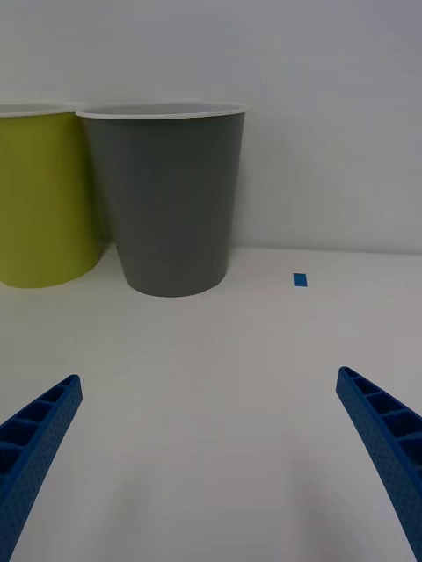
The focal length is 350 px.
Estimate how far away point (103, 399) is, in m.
0.33
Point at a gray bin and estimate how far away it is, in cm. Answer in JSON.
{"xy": [166, 202], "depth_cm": 39.8}
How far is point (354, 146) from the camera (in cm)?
51.6
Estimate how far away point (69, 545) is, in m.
0.22
